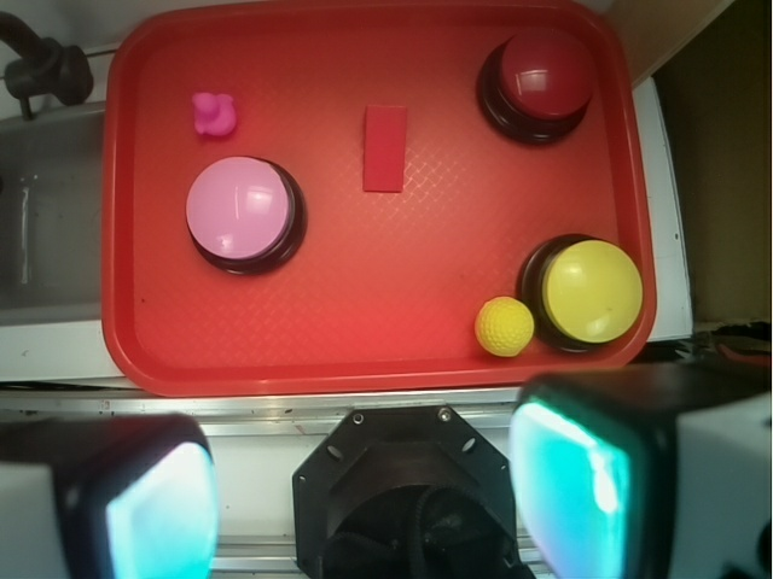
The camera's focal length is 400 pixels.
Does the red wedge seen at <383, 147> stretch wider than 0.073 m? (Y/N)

N

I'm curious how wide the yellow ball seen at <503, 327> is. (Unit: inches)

Best guess: 1.5 in.

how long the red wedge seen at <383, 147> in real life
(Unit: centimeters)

It's 6.4 cm long.

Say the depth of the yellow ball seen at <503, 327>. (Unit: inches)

I'd say 10.4 in.

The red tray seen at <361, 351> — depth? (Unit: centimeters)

28.9 cm, roughly.

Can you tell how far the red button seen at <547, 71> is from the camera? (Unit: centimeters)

Roughly 26.6 cm from the viewpoint.

